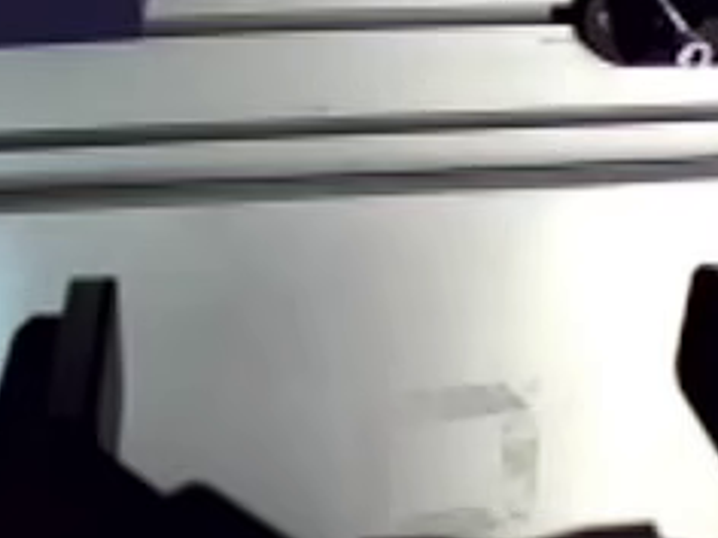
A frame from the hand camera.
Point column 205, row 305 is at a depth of 21.8 inches.
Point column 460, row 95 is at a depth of 21.1 inches.
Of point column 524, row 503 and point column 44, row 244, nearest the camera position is point column 44, row 244.
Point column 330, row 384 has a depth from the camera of 23.0 inches.
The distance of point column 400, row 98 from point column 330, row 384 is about 5.9 inches.
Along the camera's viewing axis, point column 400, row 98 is 20.9 inches out.
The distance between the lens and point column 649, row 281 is 23.0 inches.
